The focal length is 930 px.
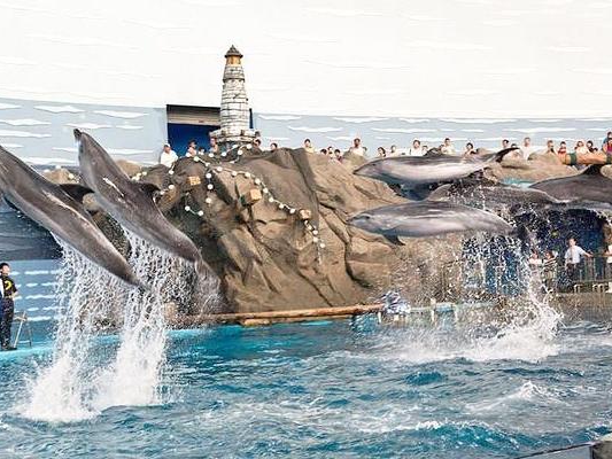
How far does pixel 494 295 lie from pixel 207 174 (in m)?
5.40

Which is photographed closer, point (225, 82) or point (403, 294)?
point (403, 294)

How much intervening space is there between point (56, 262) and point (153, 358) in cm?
774

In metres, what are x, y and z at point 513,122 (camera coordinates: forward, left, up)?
(24.26, -5.40, 2.79)

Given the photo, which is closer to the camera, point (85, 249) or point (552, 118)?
point (85, 249)

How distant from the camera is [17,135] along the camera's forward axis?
61.1 feet

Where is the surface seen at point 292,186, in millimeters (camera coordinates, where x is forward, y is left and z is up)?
(16796, 248, 775)

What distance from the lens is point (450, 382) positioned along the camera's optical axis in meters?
8.30

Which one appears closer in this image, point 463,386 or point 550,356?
point 463,386

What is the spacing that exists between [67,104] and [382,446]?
50.0 ft

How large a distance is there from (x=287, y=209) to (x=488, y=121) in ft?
31.6

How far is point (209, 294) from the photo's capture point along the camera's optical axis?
15458 mm

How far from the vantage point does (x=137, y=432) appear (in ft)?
22.0

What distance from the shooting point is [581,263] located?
16.9 meters

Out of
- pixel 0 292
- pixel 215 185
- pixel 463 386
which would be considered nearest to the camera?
pixel 463 386

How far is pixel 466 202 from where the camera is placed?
8995 mm

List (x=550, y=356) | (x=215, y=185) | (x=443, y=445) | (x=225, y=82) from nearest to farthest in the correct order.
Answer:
(x=443, y=445) → (x=550, y=356) → (x=215, y=185) → (x=225, y=82)

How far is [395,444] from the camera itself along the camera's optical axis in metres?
5.91

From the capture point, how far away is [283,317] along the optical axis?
48.4ft

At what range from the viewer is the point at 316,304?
15.8 meters

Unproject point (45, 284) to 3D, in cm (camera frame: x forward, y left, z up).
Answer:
(1693, 473, -99)

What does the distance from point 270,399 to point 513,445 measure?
259 centimetres

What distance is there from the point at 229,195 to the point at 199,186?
1.99 ft
